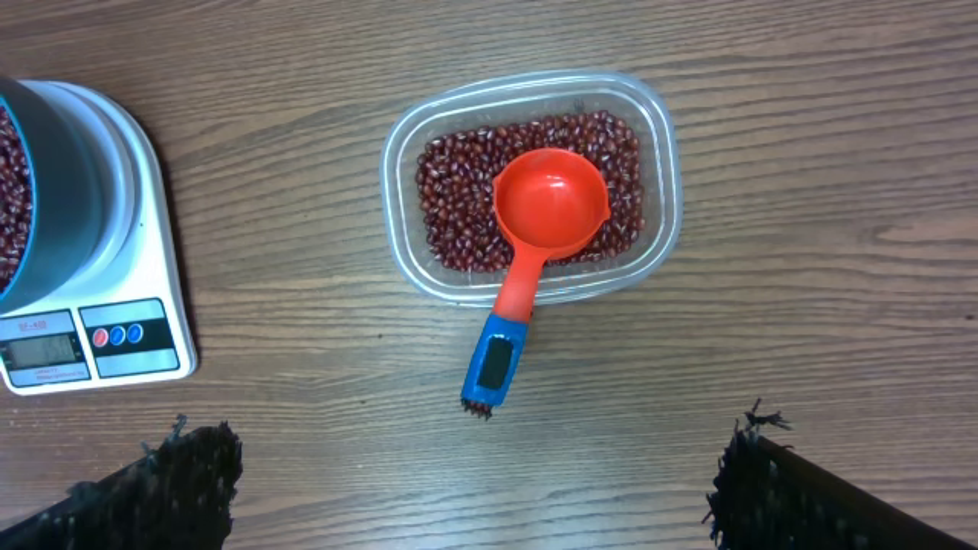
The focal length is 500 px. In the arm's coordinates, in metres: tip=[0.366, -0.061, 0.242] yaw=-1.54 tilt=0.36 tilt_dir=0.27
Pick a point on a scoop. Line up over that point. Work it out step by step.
Scoop: pixel (552, 191)
Where the gripper would land: (515, 314)
Gap right in the image ≈ 0.020 m
Gap up in the image ≈ 0.066 m
Image right, in the arm's axes = (cos(yaw), sin(yaw)) = (cos(-1.54), sin(-1.54)) = (0.031, -1.000)
Image up, in the arm's axes = (-sin(yaw), cos(yaw)) = (1.000, 0.031)
Move = gap right * image right + gap up * image up = 0.020 * (0.031, -1.000) + 0.066 * (1.000, 0.031) = (0.067, -0.018) m
Goal = tip + move = (0.366, -0.061) + (0.067, -0.018) = (0.433, -0.079) m
Distance to move = sqrt(0.067^2 + (-0.018)^2) = 0.069 m
Lined up already (within 0.02 m)? 0.069 >= 0.02, so no
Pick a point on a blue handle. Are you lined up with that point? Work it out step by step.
Blue handle: pixel (494, 364)
Where the gripper would land: (515, 314)
Gap right in the image ≈ -0.011 m
Gap up in the image ≈ -0.025 m
Image right, in the arm's axes = (cos(yaw), sin(yaw)) = (cos(-1.54), sin(-1.54)) = (0.031, -1.000)
Image up, in the arm's axes = (-sin(yaw), cos(yaw)) = (1.000, 0.031)
Move = gap right * image right + gap up * image up = -0.011 * (0.031, -1.000) + (-0.025) * (1.000, 0.031) = (-0.025, 0.010) m
Goal = tip + move = (0.366, -0.061) + (-0.025, 0.010) = (0.341, -0.051) m
Distance to move = sqrt((-0.025)^2 + 0.010^2) = 0.027 m
Lined up (within 0.02 m)? 0.027 >= 0.02, so no
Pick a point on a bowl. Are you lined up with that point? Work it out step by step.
Bowl: pixel (517, 98)
Where the gripper would land: (515, 314)
Gap right in the image ≈ 0.000 m
Gap up in the image ≈ 0.116 m
Image right, in the arm's axes = (cos(yaw), sin(yaw)) = (cos(-1.54), sin(-1.54)) = (0.031, -1.000)
Image up, in the arm's axes = (-sin(yaw), cos(yaw)) = (1.000, 0.031)
Move = gap right * image right + gap up * image up = 0.000 * (0.031, -1.000) + 0.116 * (1.000, 0.031) = (0.116, 0.004) m
Goal = tip + move = (0.366, -0.061) + (0.116, 0.004) = (0.482, -0.057) m
Distance to move = sqrt(0.116^2 + 0.004^2) = 0.116 m
Lined up (within 0.02 m)? 0.116 >= 0.02, so no
